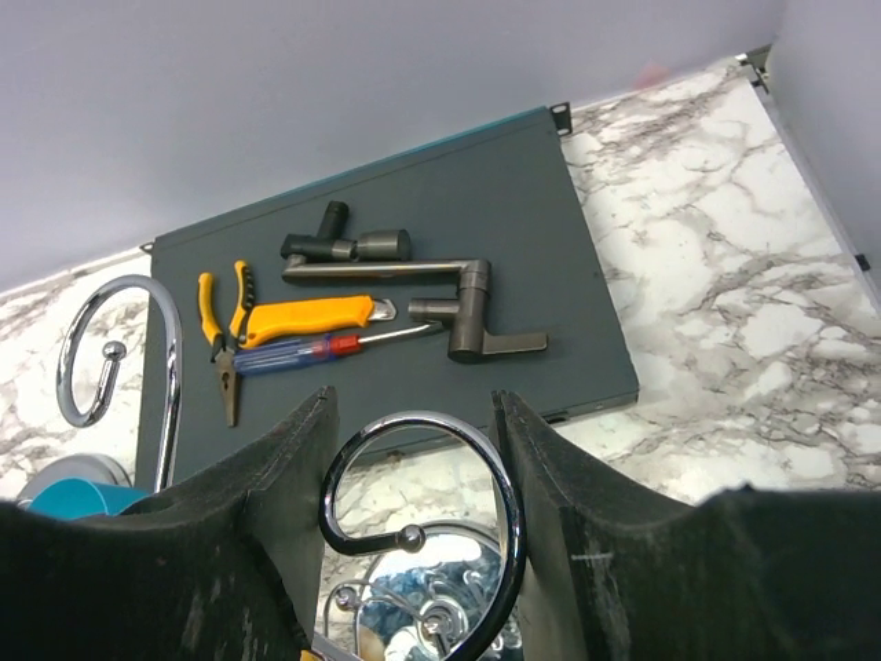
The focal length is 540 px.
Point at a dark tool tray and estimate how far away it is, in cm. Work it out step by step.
Location: (487, 193)
Endpoints: (184, 385), (595, 252)
Size in pixels = sqrt((595 - 184)^2 + (385 - 252)^2) = 432 px
Actual size ≈ 39.2 cm
Depth = focal length * actual size / size in pixels = 540 * 39.2 / 432 = 49.0 cm
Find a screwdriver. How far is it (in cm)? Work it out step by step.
Location: (289, 354)
Endpoints: (234, 363), (440, 331)
Size in pixels = sqrt((440 - 234)^2 + (363 - 331)^2) = 208 px
Actual size ≈ 18.7 cm
Depth = focal length * actual size / size in pixels = 540 * 18.7 / 208 = 48.5 cm
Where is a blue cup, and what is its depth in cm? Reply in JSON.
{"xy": [69, 499], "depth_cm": 36.6}
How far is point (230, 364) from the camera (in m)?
0.487
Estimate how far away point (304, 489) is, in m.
0.103
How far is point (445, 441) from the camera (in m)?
0.438
